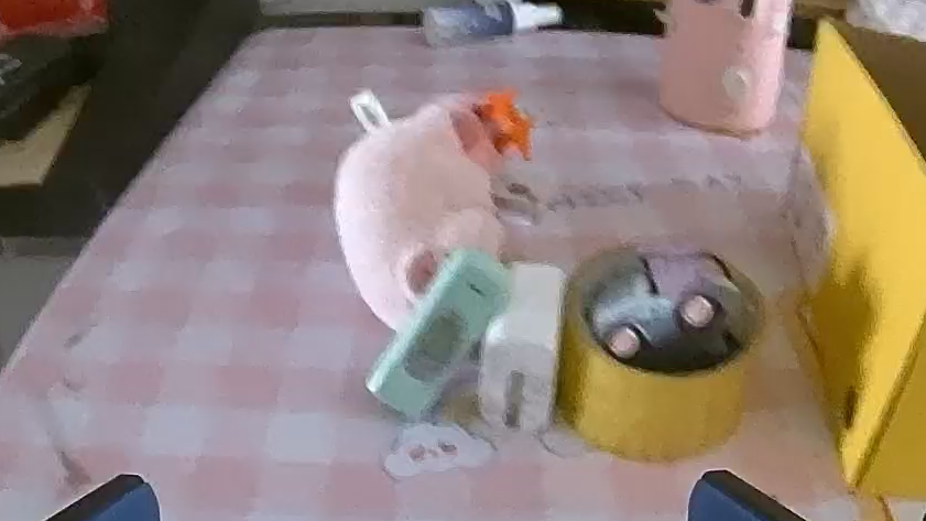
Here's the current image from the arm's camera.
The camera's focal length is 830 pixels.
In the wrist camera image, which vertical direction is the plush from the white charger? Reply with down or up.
up
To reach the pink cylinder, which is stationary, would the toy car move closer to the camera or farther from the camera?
farther
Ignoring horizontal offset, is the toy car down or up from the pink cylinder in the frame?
down
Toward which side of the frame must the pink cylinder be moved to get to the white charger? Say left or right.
left
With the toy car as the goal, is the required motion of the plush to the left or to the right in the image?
right
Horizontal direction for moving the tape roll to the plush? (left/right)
left
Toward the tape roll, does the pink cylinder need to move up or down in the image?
down
